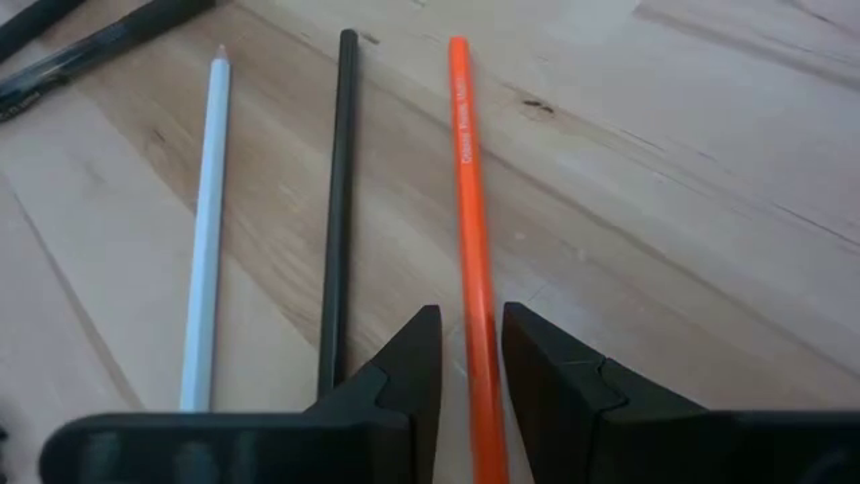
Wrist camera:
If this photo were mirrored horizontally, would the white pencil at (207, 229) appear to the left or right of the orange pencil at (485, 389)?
right

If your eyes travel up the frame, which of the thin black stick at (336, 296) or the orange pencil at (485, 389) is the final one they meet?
the thin black stick

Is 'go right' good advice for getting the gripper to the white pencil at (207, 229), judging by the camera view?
no

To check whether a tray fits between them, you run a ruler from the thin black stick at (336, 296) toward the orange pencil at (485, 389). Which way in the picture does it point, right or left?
right

